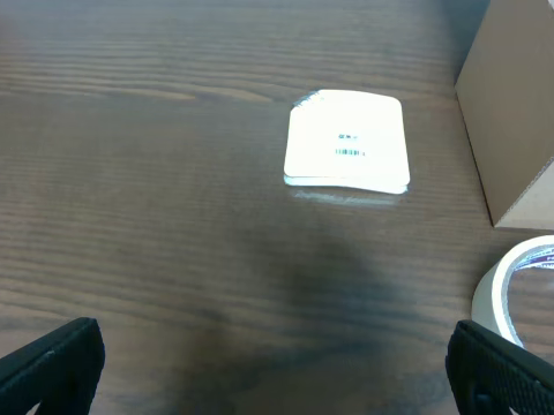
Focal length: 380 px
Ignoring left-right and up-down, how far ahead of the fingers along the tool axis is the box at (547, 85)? Roughly 11.6 centimetres.
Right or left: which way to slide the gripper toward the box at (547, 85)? The answer is right.
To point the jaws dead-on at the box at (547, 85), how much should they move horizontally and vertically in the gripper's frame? The gripper should go 13.3 centimetres to the right and 4.7 centimetres up.
